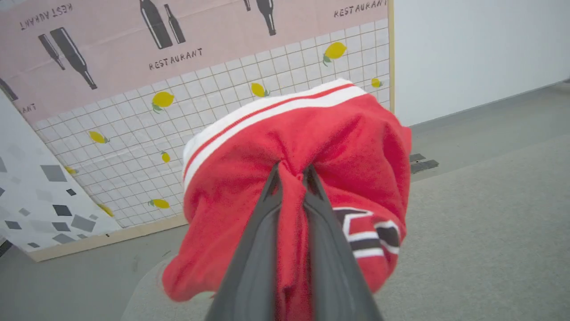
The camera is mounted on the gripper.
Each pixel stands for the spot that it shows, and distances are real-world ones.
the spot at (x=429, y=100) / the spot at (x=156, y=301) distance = 127cm
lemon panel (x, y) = (x=133, y=142)
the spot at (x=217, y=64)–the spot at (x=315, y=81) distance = 33cm
